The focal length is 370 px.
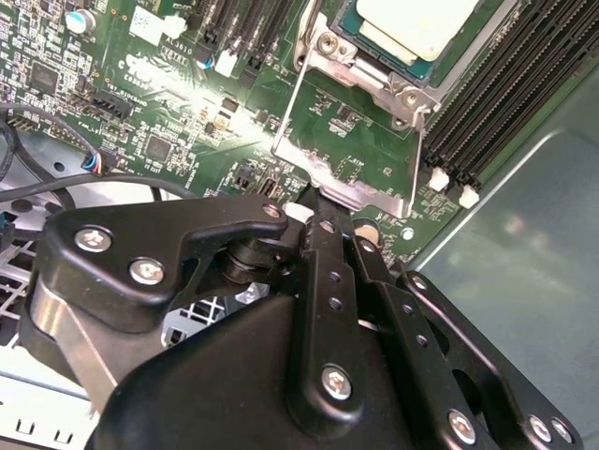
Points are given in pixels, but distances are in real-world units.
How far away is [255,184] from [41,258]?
0.459ft

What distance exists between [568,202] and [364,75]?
0.344 ft

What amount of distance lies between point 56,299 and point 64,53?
147mm

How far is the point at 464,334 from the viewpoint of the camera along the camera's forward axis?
0.103 metres

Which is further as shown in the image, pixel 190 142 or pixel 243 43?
pixel 190 142

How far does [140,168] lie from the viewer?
199 mm

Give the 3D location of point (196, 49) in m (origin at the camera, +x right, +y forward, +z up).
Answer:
(-0.041, 0.150, 0.071)

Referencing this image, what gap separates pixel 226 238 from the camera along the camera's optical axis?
10.0cm

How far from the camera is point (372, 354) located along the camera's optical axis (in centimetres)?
8.4

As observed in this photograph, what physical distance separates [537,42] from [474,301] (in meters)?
0.133

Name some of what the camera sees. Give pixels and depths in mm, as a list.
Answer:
- cpu cover [361,194]: 165 mm

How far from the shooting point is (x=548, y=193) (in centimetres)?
16.8

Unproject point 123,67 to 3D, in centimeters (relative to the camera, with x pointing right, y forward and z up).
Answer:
(-8.1, 17.0, 7.2)

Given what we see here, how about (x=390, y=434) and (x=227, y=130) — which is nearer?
(x=390, y=434)

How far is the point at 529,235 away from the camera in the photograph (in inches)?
7.03

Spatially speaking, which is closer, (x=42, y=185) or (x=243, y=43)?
(x=243, y=43)

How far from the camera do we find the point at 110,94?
176 mm

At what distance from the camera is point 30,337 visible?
2.99 inches
